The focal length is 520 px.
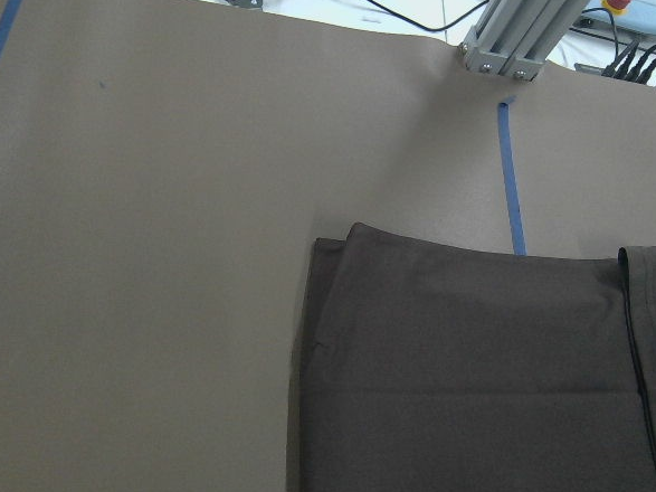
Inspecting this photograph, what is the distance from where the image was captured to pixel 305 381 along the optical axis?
0.32m

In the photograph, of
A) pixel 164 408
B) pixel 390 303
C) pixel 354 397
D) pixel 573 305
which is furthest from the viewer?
pixel 573 305

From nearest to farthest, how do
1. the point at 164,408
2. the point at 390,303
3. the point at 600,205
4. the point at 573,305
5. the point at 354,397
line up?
1. the point at 164,408
2. the point at 354,397
3. the point at 390,303
4. the point at 573,305
5. the point at 600,205

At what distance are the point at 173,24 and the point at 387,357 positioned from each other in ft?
1.02

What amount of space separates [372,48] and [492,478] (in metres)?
0.35

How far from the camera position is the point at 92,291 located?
0.32 meters

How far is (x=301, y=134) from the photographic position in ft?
1.32

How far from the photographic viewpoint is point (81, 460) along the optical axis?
28.2cm

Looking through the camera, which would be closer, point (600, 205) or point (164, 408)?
point (164, 408)

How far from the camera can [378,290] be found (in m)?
0.36

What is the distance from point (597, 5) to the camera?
65.4 centimetres

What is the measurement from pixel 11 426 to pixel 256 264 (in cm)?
16.5

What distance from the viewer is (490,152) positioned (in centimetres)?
43.1

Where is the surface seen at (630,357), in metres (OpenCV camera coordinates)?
(0.220, 0.081, 0.374)

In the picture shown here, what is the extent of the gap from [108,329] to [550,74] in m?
0.43

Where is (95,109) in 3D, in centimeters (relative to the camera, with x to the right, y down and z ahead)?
(-16.7, -9.8, 37.4)

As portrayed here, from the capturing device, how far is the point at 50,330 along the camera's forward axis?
12.08 inches

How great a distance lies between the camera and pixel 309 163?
1.285ft

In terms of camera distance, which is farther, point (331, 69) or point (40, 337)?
point (331, 69)

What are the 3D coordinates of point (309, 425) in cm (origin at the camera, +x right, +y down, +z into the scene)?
(-1.1, 10.7, 31.0)

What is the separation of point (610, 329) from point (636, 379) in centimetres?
3.8

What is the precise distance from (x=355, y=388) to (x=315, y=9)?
0.46 m
